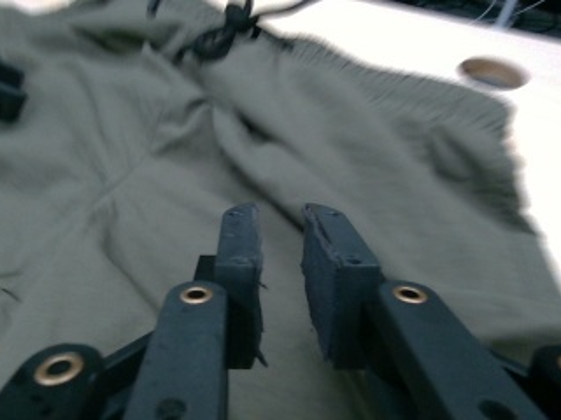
What is the depth value of the surface at [360, 312]? No need to be exact.
Answer: 3 inches
Which is further off, the surface at [142, 396] or the surface at [430, 67]?
Answer: the surface at [430, 67]
Tell me how far into the scene the surface at [92, 324] sits, measured from the camera. No need to be exact.
Answer: 6 inches
Work out how far the surface at [433, 23] is from the camera's viewpoint. No need to be exact.
Answer: 14 inches
Camera-to-surface at [535, 202] range? No need to be exact.
Answer: 9 inches
How far apart are the surface at [92, 324] and the surface at [433, 23] in real space, point to point? No need to be exact.
Answer: 14 inches
Are the camera and the surface at [405, 324] less than 3.4 inches apart?
Answer: yes
Estimate, in the real 3D scene, the distance from the surface at [535, 202] to the surface at [405, 324]. No need to be exact.
Answer: 8 inches
